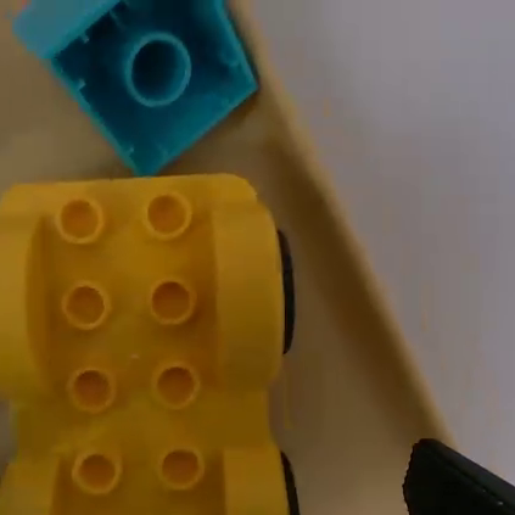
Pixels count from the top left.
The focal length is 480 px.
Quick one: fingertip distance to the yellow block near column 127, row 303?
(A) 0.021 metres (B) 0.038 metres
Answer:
(B) 0.038 metres
